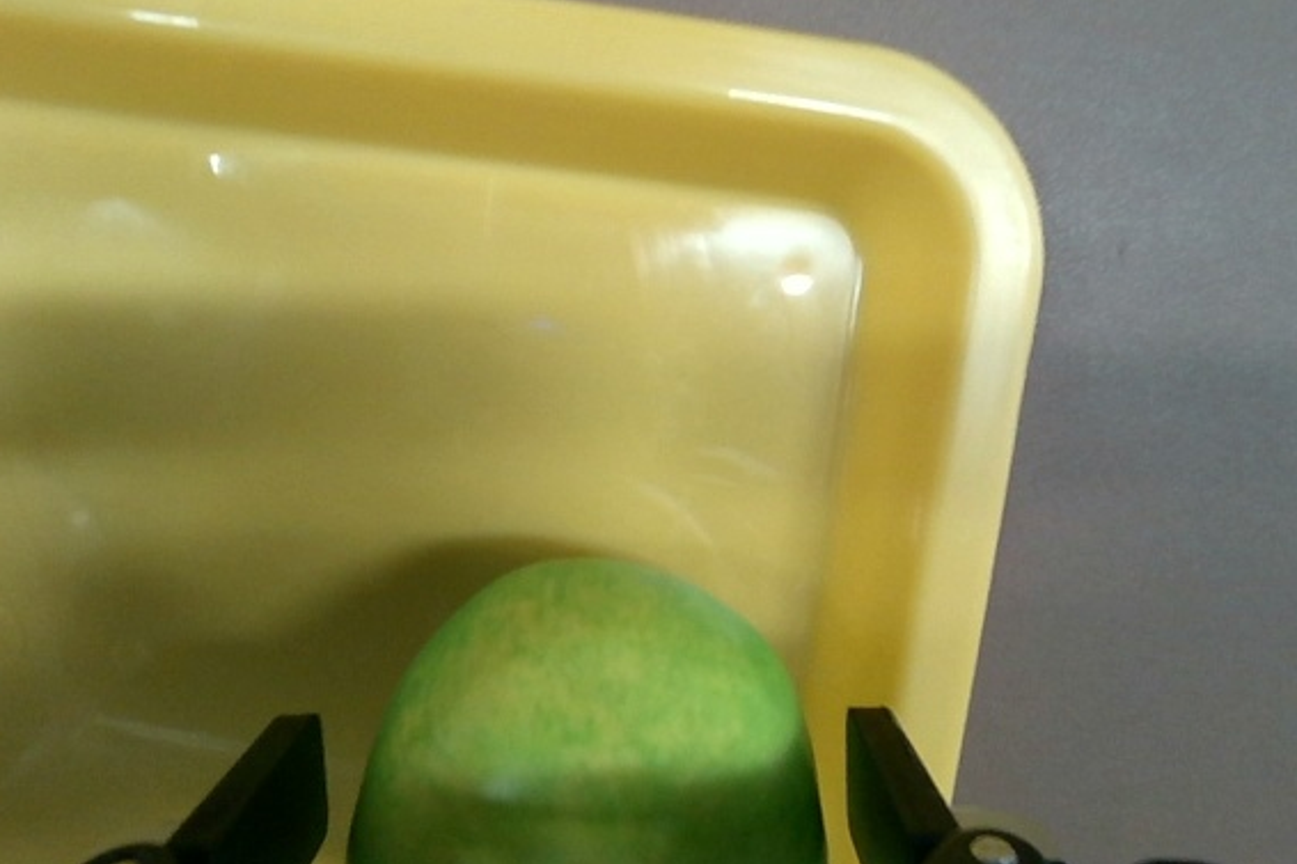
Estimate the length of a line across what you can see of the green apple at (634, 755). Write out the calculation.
Real size ≈ 6.8 cm
Edge pixels: (372, 755), (812, 755)
Size in pixels = 812 - 372 = 440 px
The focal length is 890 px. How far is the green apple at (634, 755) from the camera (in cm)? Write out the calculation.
Depth = focal length · real size / size in pixels = 890 · 6.8 / 440 = 13.8 cm
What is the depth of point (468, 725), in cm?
12.8
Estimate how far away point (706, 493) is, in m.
0.183
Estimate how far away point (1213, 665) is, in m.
0.203
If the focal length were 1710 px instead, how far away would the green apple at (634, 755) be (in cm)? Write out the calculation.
Depth = focal length · real size / size in pixels = 1710 · 6.8 / 440 = 26.4 cm
